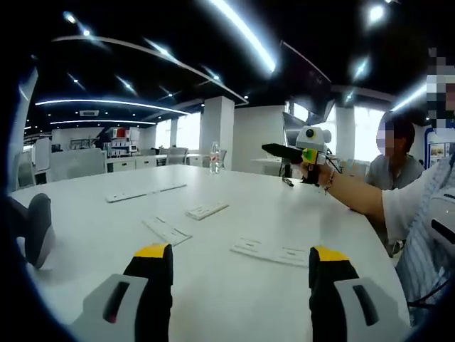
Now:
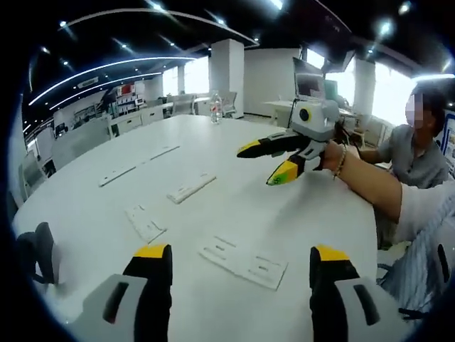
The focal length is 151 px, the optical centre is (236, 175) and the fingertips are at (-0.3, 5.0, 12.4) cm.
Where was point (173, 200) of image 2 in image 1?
[193, 217]
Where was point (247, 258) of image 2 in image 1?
[275, 249]
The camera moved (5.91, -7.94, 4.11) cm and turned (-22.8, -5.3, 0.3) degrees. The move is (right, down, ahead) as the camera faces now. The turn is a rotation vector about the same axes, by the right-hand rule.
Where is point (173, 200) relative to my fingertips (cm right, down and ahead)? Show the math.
Same point in image 1: (193, 217)
Lens distortion: small
Corrected for the turn = (193, 217) rotated by (22.8, 5.3, -0.3) degrees = (209, 156)
Disparity in y = 156 - 200 = -44 px
Pixels from centre = 156 - 175 = -19 px
Depth = (focal length * move down - pixels from centre * move ahead) / disparity = (151 * (-7.94) - (-19) * 4.11) / (-44) = (-1198.94 - (-78.09)) / (-44) = -1120.85 / (-44) = 25.5 cm
Right of the camera ≈ -11.6 cm
Down from the camera ≈ 4.6 cm
From the fingertips = (right, down, depth) - fingertips = (-11.6, 4.6, 25.5) - (-0.3, 5.0, 12.4) = (-11.3, -0.4, 13.1) cm
Between the fingers? no
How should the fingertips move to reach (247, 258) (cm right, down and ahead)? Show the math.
Same point in image 1: (275, 249)
Lens distortion: large, but it has little effect on this depth
Corrected for the turn = (275, 249) rotated by (22.8, 5.3, -0.3) degrees = (286, 184)
Disparity in y = 184 - 258 = -74 px
Pixels from centre = 184 - 175 = 9 px
Depth = (focal length * move down - pixels from centre * move ahead) / disparity = (151 * (-7.94) - 9 * 4.11) / (-74) = (-1198.94 - 36.99) / (-74) = -1235.93 / (-74) = 16.7 cm
Right of the camera ≈ 1.3 cm
Down from the camera ≈ 10.2 cm
From the fingertips = (right, down, depth) - fingertips = (1.3, 10.2, 16.7) - (-0.3, 5.0, 12.4) = (1.6, 5.2, 4.3) cm
Between the fingers? no
